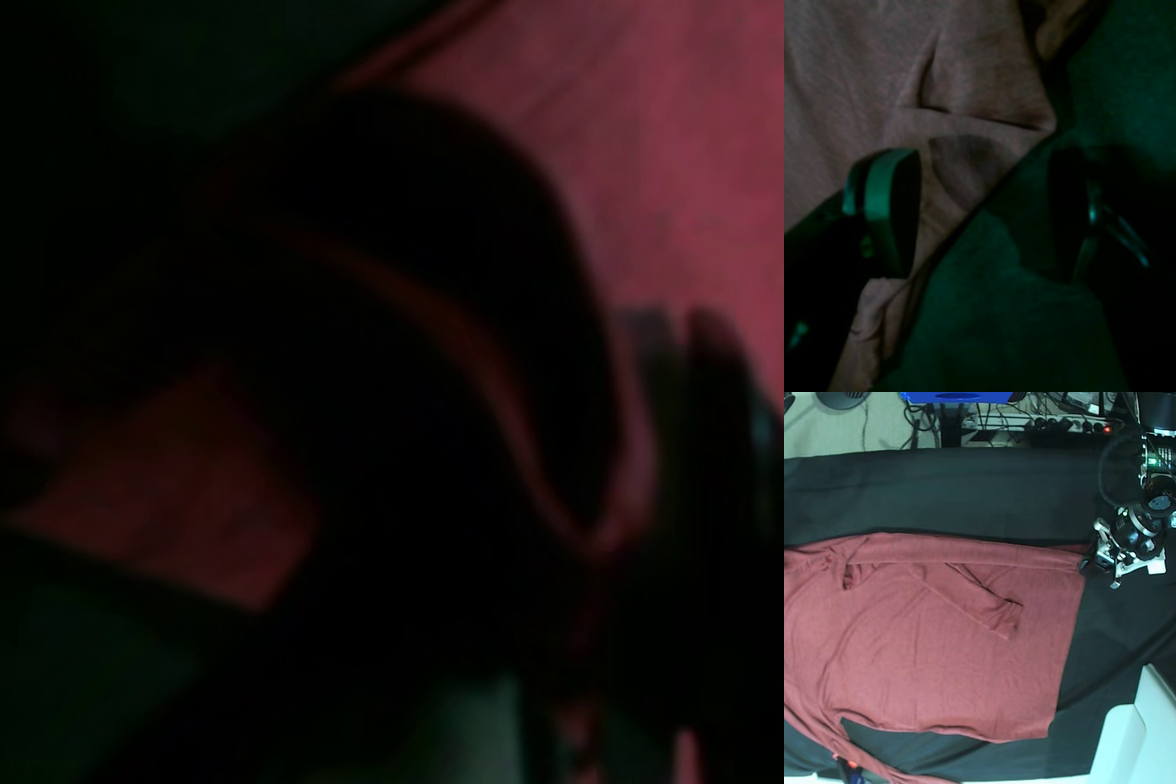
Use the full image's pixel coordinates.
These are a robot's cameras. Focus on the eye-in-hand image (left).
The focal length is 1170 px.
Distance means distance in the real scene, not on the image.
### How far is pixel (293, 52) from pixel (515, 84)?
approximately 33 millimeters

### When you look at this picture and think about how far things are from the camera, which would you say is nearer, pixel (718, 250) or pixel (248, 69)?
pixel (248, 69)

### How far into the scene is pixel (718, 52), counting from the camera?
approximately 167 millimeters

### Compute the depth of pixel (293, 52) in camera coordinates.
approximately 124 millimeters

